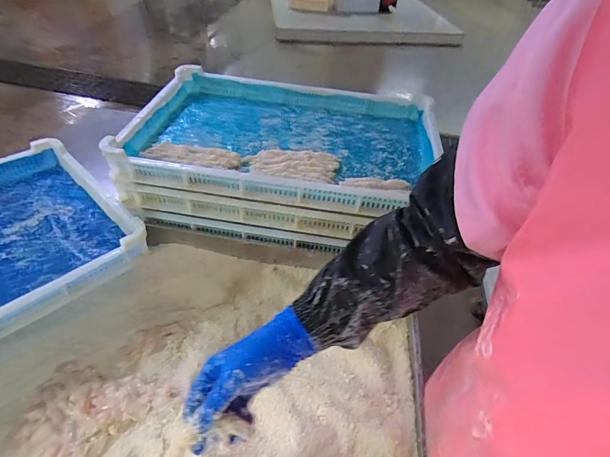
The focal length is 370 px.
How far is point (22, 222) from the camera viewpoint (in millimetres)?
655

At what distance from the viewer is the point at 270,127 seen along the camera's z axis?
0.81 metres

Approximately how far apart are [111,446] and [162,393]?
0.285 feet

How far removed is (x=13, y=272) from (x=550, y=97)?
2.365 ft

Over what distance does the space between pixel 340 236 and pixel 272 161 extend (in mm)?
188

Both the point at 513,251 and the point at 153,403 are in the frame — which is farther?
the point at 153,403

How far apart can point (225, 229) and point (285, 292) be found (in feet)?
0.54

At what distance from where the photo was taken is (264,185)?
2.033ft

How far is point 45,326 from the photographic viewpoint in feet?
1.93

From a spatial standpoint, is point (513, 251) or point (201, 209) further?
point (201, 209)

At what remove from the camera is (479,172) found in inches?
11.46

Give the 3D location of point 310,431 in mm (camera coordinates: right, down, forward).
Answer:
(7, 269, 480)

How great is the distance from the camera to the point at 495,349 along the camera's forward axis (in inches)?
10.36

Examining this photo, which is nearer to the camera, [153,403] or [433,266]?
[433,266]

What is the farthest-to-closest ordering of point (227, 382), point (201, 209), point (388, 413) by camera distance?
point (201, 209) > point (388, 413) > point (227, 382)

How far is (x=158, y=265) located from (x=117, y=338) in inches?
6.48

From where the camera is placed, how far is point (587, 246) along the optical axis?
208 millimetres

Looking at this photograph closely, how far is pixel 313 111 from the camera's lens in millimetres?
884

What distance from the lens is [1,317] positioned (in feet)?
1.60

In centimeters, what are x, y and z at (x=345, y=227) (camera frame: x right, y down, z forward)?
(7.1, -0.2, 65.2)

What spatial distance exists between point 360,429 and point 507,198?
1.152 ft

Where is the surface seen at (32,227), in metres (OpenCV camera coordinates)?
(-0.491, -0.001, 0.645)

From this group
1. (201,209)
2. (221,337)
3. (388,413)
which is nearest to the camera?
(388,413)
